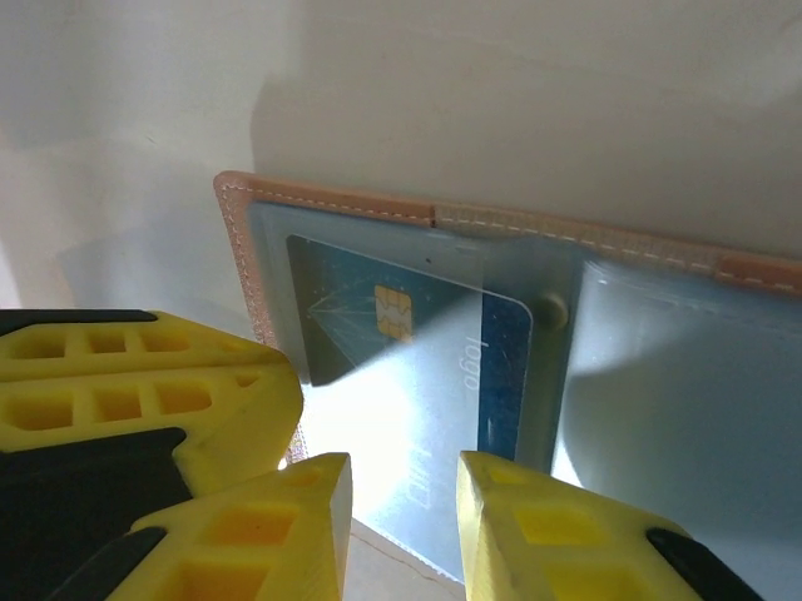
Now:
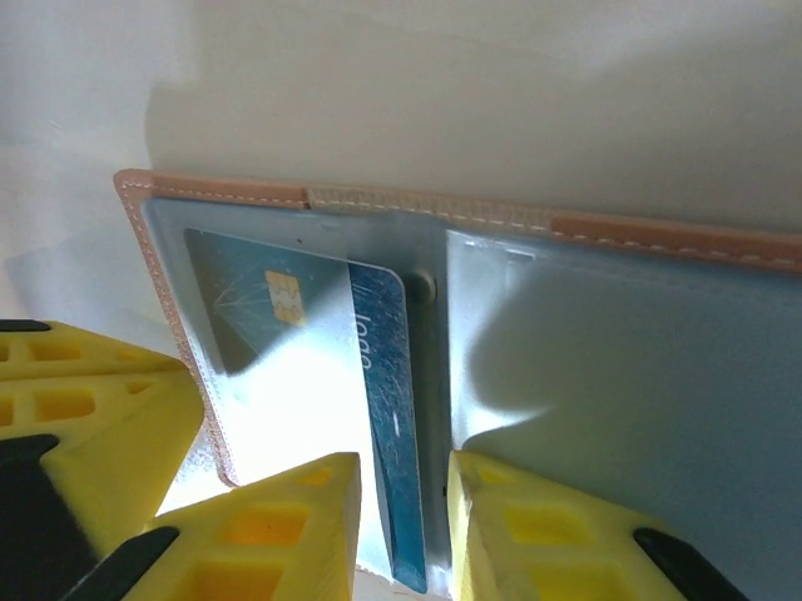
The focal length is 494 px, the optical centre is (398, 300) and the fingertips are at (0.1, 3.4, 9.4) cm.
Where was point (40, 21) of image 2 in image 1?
[145, 25]
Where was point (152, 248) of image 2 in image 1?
[245, 250]
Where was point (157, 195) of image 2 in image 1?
[261, 200]
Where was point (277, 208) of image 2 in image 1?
[400, 224]
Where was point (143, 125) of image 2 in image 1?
[249, 129]
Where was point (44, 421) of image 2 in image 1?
[169, 414]
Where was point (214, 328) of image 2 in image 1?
[305, 332]
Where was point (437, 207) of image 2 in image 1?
[584, 235]
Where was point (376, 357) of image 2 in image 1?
[487, 381]
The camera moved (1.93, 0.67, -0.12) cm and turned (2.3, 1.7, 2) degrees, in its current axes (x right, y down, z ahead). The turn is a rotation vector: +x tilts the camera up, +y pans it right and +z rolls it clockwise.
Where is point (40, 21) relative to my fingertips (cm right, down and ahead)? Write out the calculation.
Same point in image 1: (145, 25)
Lens distortion: small
Corrected for the turn = (145, 25) rotated by (-2.3, -1.7, -2) degrees = (123, 55)
Parallax in x = 123 - 40 = 83 px
Pixels from centre = 123 - 398 = -275 px
Depth = (focal length * move right - pixels from centre * move ahead) / parallax = (494 * 1.93 - (-275) * (-0.12)) / 83 = (953.42 - 33) / 83 = 920.42 / 83 = 11.1 cm
Right of the camera = (x - centre x) * depth / focal length = (40 - 398) * 11.1 / 494 = -8.0 cm
Down from the camera = (y - centre y) * depth / focal length = (21 - 300) * 11.1 / 494 = -6.3 cm
From the fingertips = (right, down, depth) - fingertips = (-8.0, -6.3, 11.1) - (0.1, 3.4, 9.4) = (-8.1, -9.7, 1.7) cm
If I closed now, would that point be between the fingertips? no
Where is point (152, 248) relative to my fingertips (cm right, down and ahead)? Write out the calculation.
Same point in image 1: (245, 250)
Lens distortion: small
Corrected for the turn = (245, 250) rotated by (-2.3, -1.7, -2) degrees = (228, 275)
Parallax in x = 228 - 152 = 76 px
Pixels from centre = 228 - 398 = -170 px
Depth = (focal length * move right - pixels from centre * move ahead) / parallax = (494 * 1.93 - (-170) * (-0.12)) / 76 = (953.42 - 20.4) / 76 = 933.02 / 76 = 12.3 cm
Right of the camera = (x - centre x) * depth / focal length = (152 - 398) * 12.3 / 494 = -6.1 cm
Down from the camera = (y - centre y) * depth / focal length = (248 - 300) * 12.3 / 494 = -1.3 cm
From the fingertips = (right, down, depth) - fingertips = (-6.1, -1.3, 12.3) - (0.1, 3.4, 9.4) = (-6.2, -4.7, 2.9) cm
If I closed now, would that point be between the fingertips? no
